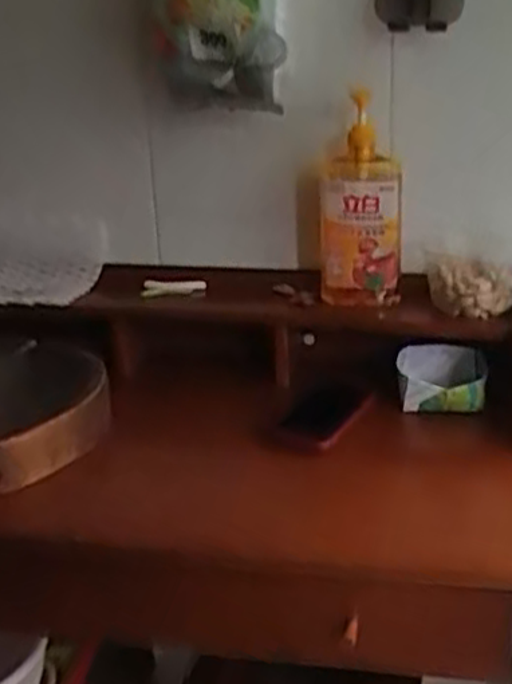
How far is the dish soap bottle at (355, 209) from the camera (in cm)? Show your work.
Edges: (360, 87), (360, 305)
Physical size ≈ 26.9 cm
Size in the image = 305 − 87 = 218 px
Focal length ≈ 880 px
Depth = focal length × physical size ÷ size in the image = 880 × 26.9 ÷ 218 = 108.6 cm
